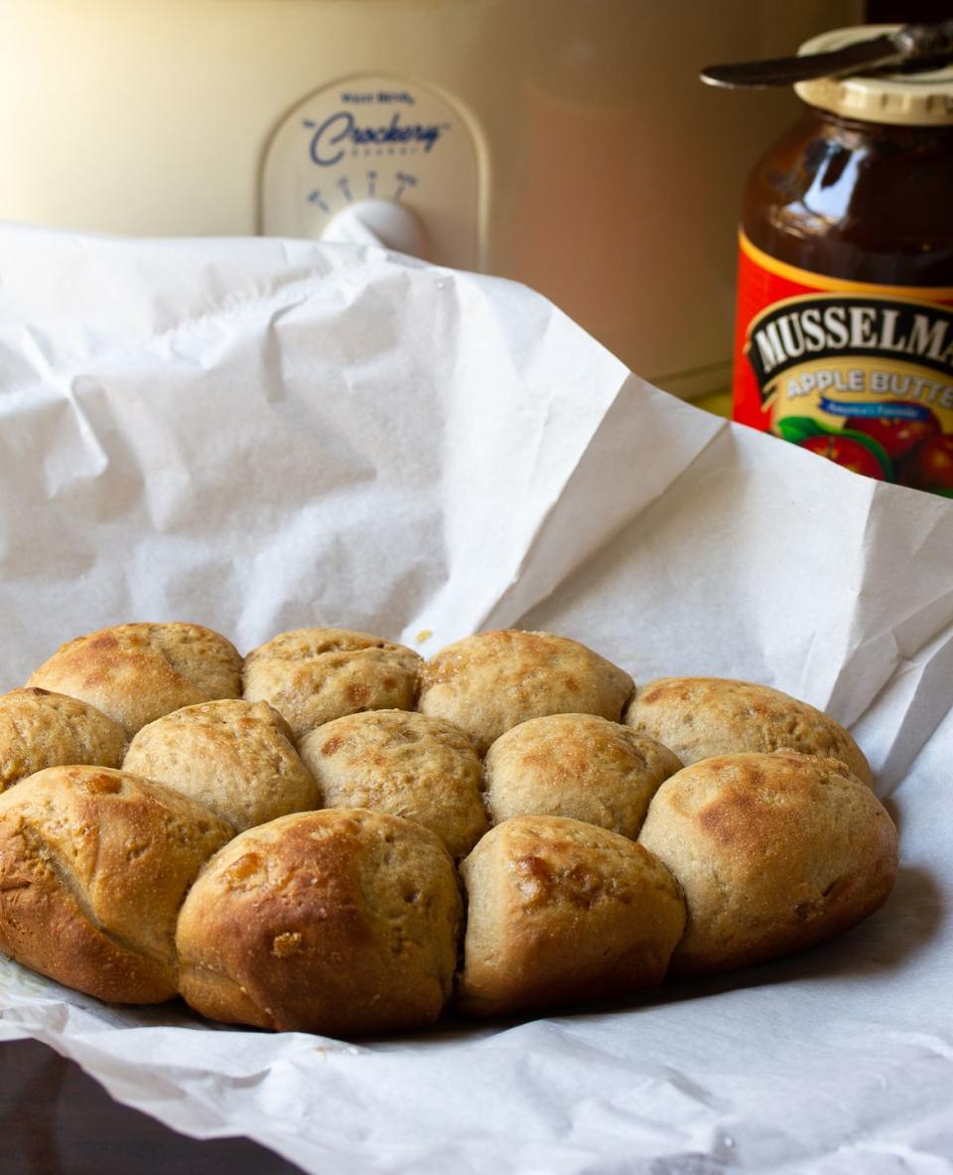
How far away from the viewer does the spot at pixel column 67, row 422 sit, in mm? 691
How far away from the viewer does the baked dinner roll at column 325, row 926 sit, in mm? 517
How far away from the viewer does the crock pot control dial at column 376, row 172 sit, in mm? 704
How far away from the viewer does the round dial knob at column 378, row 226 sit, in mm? 708
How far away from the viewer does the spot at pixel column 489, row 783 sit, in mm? 572
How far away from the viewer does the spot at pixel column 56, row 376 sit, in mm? 693
